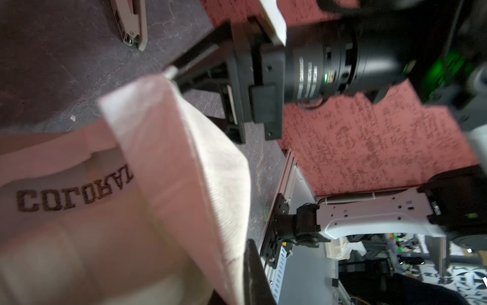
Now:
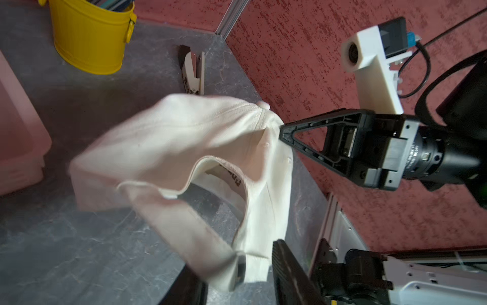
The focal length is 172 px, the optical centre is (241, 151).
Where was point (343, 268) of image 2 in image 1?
[294, 218]
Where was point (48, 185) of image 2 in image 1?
out of view
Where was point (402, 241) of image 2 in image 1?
[339, 187]
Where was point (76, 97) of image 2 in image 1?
out of view
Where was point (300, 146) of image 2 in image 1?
moved
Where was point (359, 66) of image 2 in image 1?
moved
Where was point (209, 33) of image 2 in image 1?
out of view
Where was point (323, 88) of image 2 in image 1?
hidden
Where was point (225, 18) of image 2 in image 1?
out of view
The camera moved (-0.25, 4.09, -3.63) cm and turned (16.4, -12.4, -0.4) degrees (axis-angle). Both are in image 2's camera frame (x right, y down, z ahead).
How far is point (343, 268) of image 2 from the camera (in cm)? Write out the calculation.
Same point in image 1: (294, 218)
Lens distortion: small, but non-square pixels can throw off triangulation
Depth ≈ 37.4 cm
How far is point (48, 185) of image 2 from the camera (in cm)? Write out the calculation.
Same point in image 1: out of view, so can't triangulate
Depth ≈ 21.1 cm
